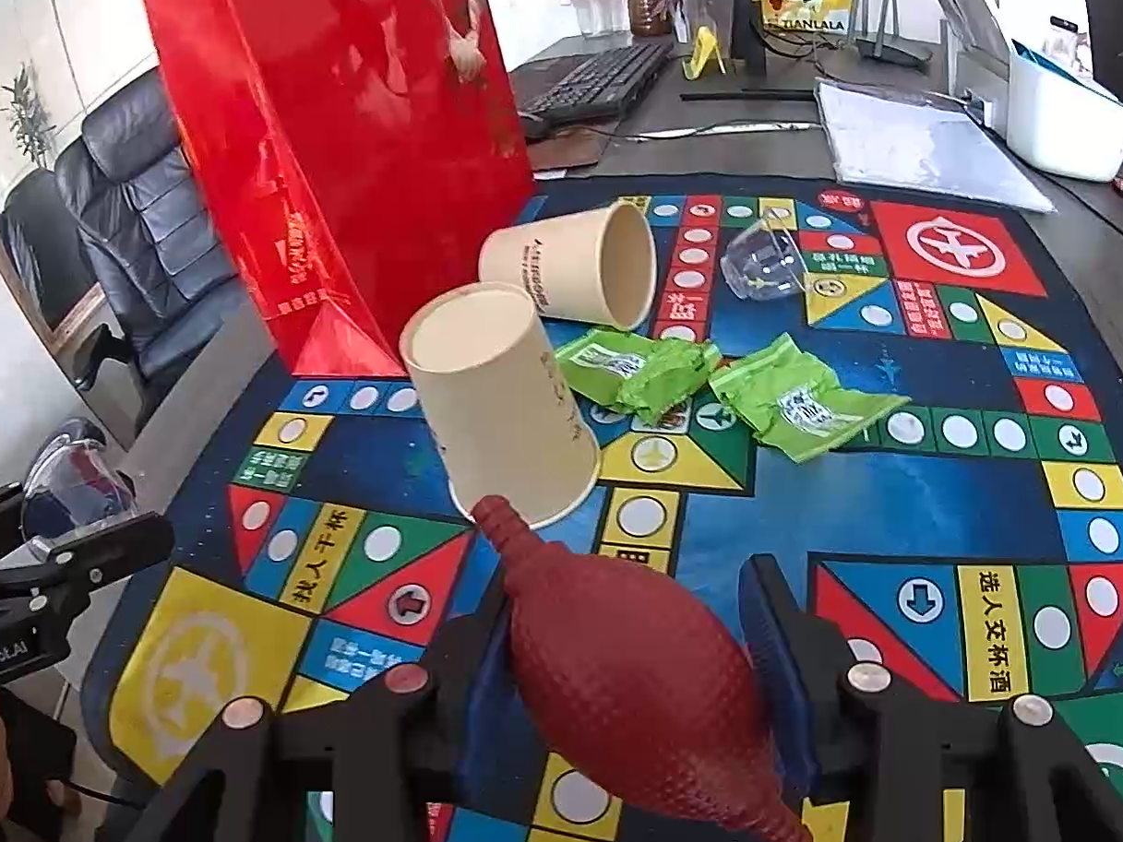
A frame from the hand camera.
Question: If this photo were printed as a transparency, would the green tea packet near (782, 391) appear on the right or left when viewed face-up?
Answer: right

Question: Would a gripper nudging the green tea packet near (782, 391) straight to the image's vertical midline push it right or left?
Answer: left

